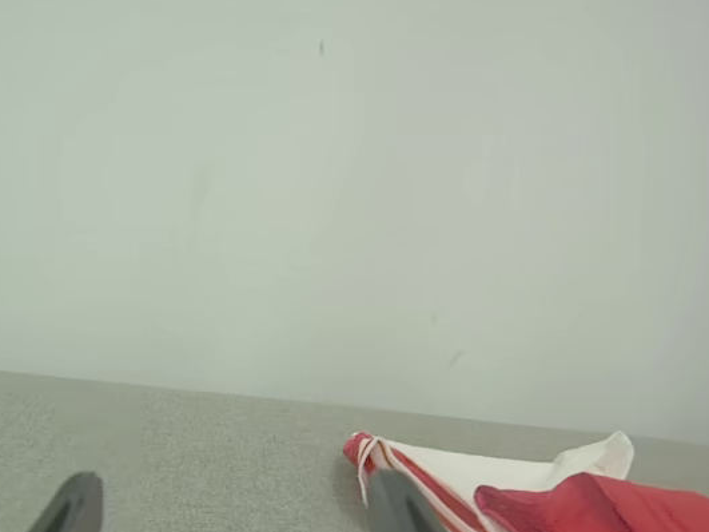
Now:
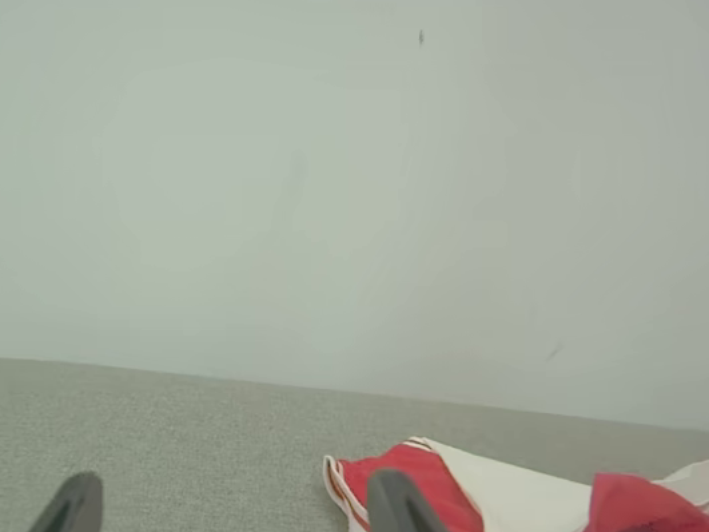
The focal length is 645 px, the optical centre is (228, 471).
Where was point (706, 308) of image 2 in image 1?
[586, 317]
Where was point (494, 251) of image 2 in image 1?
[391, 261]
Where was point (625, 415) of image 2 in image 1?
[515, 418]
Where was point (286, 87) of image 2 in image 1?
[186, 94]
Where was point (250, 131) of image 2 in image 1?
[151, 136]
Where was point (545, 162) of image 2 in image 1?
[436, 176]
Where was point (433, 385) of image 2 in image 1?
[336, 390]
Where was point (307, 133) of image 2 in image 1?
[208, 140]
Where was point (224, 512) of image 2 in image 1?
[116, 521]
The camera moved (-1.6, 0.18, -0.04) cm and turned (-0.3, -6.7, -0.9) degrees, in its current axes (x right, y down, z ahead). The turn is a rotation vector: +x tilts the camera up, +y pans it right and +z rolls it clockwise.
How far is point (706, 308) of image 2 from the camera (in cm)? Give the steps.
Same point in image 1: (586, 317)
Lens distortion: too large to triangulate
Depth ≈ 58.9 cm
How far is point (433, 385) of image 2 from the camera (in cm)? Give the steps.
Same point in image 1: (336, 390)
Lens distortion: small
With the camera's turn undone = (336, 390) rotated by (0.3, 6.7, 0.9) degrees = (417, 387)
Disparity in x = 417 − 433 = -16 px
Pixels from centre = 417 − 228 = 189 px
Depth = (focal length × move right − pixels from centre × move ahead) ÷ disparity = (645 × (-1.6) − 189 × (-0.04)) ÷ (-16) = (-1032 − (-7.56)) ÷ (-16) = -1024.44 ÷ (-16) = 64.0 cm
